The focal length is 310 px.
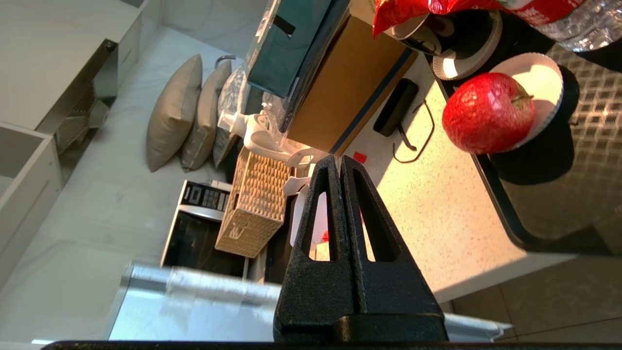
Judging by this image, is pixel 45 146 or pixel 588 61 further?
pixel 45 146

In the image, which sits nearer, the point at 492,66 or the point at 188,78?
the point at 492,66

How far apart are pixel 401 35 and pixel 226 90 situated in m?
1.167

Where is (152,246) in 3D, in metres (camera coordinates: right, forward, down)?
(-0.666, 1.324, 0.310)

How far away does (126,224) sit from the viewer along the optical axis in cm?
131.7

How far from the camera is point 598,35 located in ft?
0.854

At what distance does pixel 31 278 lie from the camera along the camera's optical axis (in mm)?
1089

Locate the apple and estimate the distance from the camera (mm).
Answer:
(487, 113), 290 mm

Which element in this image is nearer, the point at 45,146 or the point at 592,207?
the point at 592,207

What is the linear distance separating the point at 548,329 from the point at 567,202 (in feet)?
3.067

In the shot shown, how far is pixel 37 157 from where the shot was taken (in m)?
1.003

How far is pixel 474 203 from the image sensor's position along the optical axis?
1.212 ft

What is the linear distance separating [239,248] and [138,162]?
818mm

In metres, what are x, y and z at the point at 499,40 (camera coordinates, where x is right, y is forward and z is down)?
(0.236, 0.382, -0.165)

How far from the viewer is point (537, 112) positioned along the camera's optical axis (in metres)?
0.305

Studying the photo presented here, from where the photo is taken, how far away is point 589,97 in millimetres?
274

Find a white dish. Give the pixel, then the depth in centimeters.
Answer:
(540, 87), 31.4 centimeters

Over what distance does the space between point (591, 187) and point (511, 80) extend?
116mm

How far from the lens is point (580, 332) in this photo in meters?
0.856
